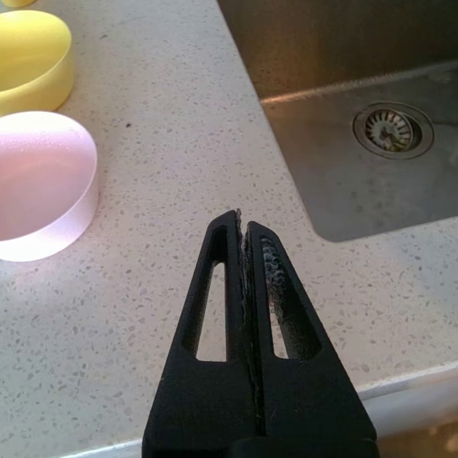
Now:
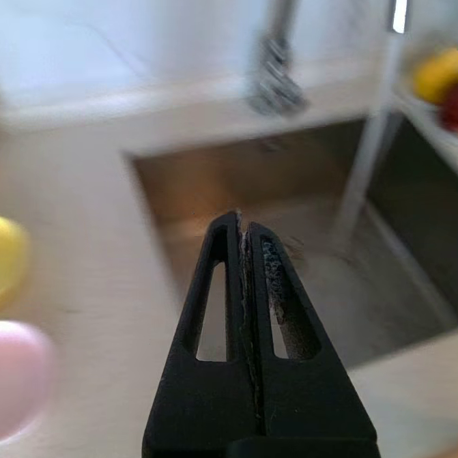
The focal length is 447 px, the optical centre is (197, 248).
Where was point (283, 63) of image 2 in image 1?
out of view
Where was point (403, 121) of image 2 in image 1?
out of view
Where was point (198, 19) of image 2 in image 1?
out of view
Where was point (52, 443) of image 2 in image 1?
[93, 259]
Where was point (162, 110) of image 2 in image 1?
out of view
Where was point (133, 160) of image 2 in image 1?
out of view
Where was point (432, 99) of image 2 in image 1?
out of view
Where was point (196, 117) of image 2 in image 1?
out of view
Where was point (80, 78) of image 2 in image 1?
out of view
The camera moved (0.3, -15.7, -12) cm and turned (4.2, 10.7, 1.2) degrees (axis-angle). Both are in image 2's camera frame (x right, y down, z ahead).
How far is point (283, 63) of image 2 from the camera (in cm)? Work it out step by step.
Match in image 1: out of view, so can't triangulate
Estimated depth ≈ 69.0 cm
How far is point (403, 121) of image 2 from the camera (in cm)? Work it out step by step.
Match in image 1: out of view, so can't triangulate
Estimated depth ≈ 78.9 cm
